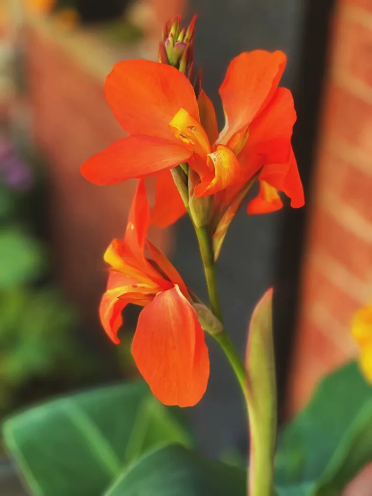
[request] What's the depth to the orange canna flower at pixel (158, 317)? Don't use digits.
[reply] forty-eight centimetres
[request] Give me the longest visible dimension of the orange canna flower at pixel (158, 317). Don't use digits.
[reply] thirteen centimetres
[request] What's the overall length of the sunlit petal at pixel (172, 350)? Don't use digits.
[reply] six centimetres
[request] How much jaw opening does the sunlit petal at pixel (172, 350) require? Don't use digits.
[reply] four centimetres
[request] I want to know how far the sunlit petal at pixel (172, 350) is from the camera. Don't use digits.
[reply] forty-seven centimetres
